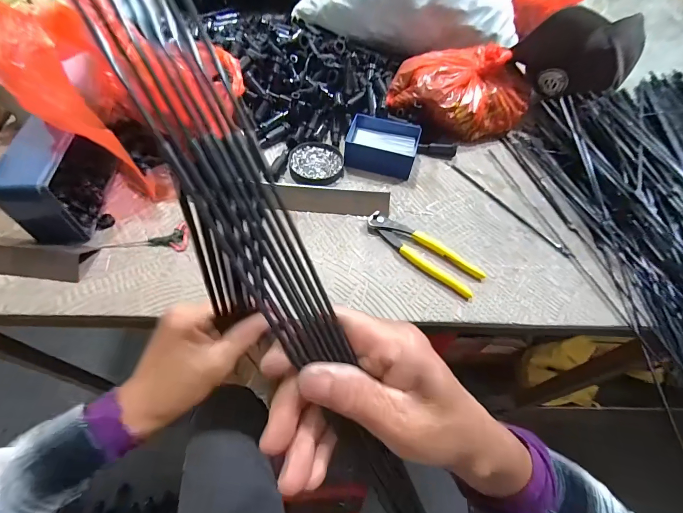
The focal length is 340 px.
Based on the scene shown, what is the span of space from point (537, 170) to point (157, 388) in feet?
2.071

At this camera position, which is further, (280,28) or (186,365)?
(280,28)

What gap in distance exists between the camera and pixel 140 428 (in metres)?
0.221

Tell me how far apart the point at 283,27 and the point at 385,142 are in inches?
17.33

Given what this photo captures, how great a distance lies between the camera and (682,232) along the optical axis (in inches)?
17.78

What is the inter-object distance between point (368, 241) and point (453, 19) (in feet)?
1.740

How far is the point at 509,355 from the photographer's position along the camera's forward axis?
1.037 metres

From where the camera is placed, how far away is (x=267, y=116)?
58.0 centimetres

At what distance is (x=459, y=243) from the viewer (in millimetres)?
473

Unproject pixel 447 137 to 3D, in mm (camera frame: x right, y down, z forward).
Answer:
(185, -209, 590)

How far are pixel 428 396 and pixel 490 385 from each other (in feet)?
3.384

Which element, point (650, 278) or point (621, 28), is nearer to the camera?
point (650, 278)

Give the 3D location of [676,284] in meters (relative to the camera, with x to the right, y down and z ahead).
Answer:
(0.430, 0.036, 0.431)

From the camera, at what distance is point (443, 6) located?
646mm

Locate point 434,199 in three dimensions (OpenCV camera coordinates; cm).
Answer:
(14.3, -8.8, 52.0)

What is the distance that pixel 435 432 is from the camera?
0.508 feet

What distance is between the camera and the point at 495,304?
0.422 m

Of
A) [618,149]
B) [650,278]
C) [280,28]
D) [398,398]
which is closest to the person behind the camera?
[398,398]

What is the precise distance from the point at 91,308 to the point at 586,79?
2.788 feet

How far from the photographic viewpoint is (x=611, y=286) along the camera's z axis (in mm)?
451

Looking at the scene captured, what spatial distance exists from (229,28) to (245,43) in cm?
16.1

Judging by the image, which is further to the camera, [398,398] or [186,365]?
[186,365]

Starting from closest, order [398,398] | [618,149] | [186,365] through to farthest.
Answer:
1. [398,398]
2. [186,365]
3. [618,149]
